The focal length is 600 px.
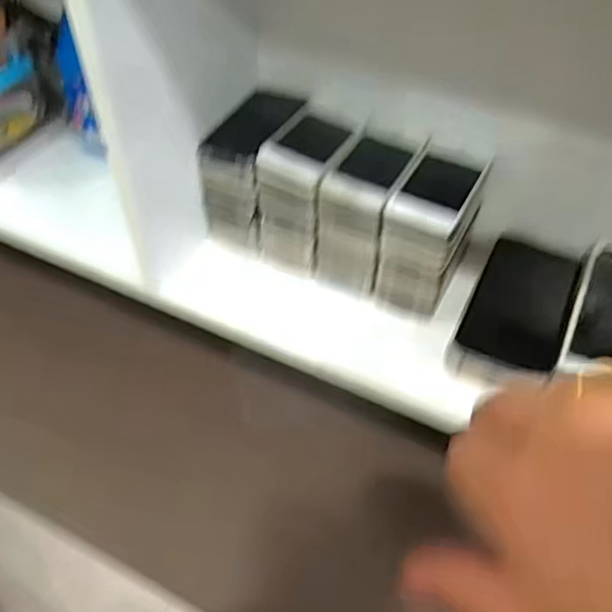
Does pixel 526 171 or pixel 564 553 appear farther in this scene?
pixel 526 171

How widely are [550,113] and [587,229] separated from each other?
0.354ft

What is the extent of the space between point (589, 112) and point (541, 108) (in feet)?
0.128

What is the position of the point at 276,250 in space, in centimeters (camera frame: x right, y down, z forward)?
(-2.8, -5.2, 56.1)

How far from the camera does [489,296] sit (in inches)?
32.91

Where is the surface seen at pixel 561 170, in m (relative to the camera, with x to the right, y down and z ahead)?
(0.228, -0.121, 0.532)

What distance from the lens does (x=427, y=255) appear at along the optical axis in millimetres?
477

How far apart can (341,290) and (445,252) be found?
11.2 cm

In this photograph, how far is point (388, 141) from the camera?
534 mm

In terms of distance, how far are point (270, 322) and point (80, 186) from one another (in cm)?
32.7

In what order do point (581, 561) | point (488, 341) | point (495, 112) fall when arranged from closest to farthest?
point (581, 561) < point (495, 112) < point (488, 341)

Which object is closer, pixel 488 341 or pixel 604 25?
pixel 604 25

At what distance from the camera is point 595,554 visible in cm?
13.0

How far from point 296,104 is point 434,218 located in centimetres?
18.2

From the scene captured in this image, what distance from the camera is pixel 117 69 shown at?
0.411m

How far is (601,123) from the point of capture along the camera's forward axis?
50.9 centimetres

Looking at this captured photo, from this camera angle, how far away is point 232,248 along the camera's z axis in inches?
22.82

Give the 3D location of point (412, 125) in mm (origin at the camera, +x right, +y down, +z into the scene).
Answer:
(95, -162, 535)

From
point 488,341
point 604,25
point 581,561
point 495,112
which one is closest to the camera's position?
point 581,561

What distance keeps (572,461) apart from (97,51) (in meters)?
0.379

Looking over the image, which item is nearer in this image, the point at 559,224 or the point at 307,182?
the point at 307,182

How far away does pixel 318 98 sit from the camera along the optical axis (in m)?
0.554

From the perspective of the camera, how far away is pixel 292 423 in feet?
2.047
